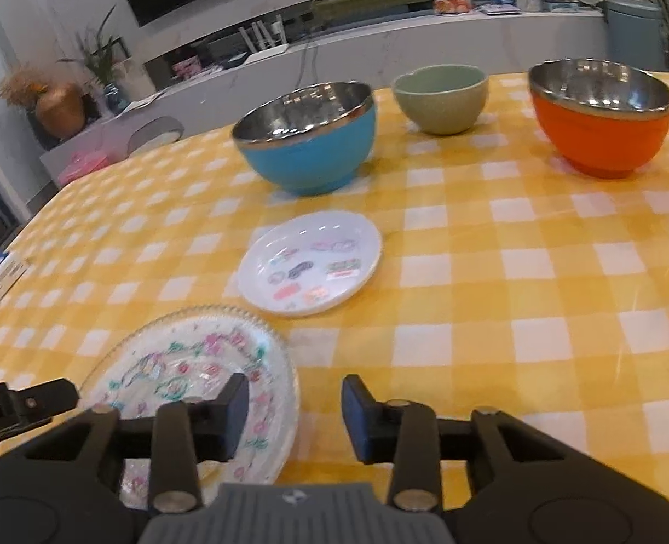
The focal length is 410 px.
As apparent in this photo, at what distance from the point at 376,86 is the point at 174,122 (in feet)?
2.63

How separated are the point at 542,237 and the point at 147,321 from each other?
278 millimetres

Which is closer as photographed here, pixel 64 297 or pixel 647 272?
pixel 647 272

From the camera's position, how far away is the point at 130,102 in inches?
72.51

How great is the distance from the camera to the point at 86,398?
0.21 m

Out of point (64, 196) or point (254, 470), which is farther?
point (64, 196)

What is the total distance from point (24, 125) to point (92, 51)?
0.79m

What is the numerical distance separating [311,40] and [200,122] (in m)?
0.64

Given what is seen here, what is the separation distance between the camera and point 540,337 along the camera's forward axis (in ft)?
0.61

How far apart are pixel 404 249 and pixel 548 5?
64.90 inches

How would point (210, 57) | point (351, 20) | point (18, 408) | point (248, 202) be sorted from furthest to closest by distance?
point (210, 57) → point (351, 20) → point (248, 202) → point (18, 408)

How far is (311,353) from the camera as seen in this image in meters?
0.22

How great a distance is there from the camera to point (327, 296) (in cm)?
24.3

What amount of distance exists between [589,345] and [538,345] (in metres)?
0.03

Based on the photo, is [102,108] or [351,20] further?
[102,108]

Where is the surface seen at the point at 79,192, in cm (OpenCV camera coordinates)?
(-44.1, -14.4, 60.9)

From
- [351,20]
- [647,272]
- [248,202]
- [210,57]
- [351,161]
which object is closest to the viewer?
[647,272]

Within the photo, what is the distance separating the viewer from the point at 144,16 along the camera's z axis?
5.021 ft

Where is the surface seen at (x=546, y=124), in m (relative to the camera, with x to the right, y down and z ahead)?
(0.159, -0.110, 0.264)

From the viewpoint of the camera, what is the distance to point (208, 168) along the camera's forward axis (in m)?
0.47

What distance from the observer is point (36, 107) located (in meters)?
1.77

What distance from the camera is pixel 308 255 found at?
279 mm

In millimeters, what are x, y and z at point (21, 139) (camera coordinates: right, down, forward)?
(-1991, -884, 1980)
